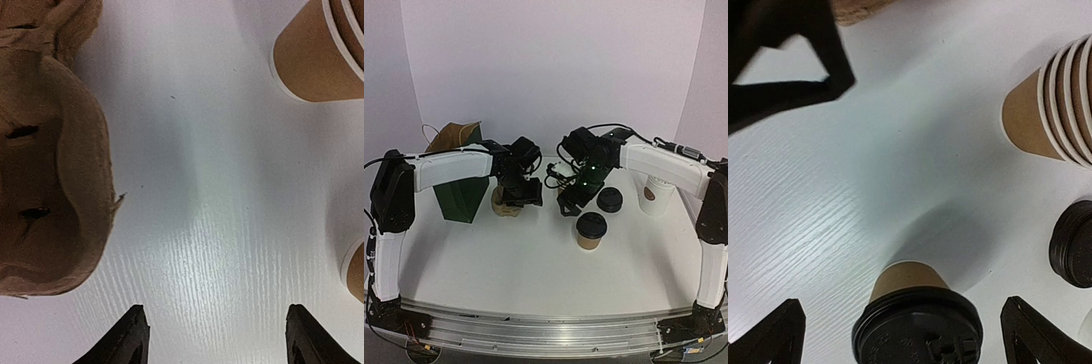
sideways and up-down fingertip shift to the pulp tray at column 40, row 171	Left 10 cm, up 4 cm
axial distance tip to the pulp tray at column 40, row 171	5 cm
